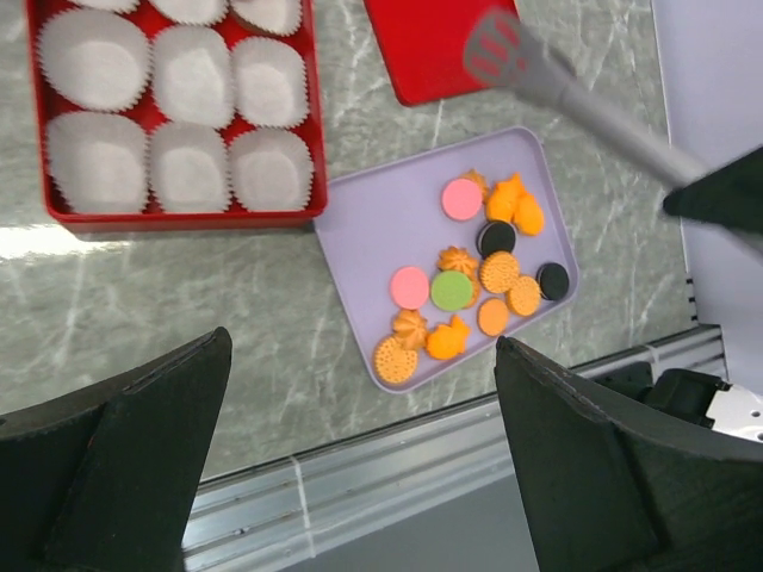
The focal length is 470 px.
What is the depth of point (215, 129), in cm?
38.7
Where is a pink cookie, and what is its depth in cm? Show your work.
Pixel: (409, 286)
Edges: (409, 266), (409, 309)
Span in the image = 309 − 266 = 43 px
True span ≈ 4.4 cm
Distance from the camera = focal length × true span / span in the image = 470 × 4.4 / 43 = 48.1 cm
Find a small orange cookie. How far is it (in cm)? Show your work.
Pixel: (498, 271)
Edges: (499, 252), (499, 292)
Span in the image = 292 − 252 = 40 px
True span ≈ 4.6 cm
Distance from the camera = focal length × true span / span in the image = 470 × 4.6 / 40 = 54.0 cm
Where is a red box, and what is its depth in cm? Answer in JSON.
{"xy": [147, 18], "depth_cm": 37.6}
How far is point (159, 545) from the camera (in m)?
0.103
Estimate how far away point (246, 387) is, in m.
0.411
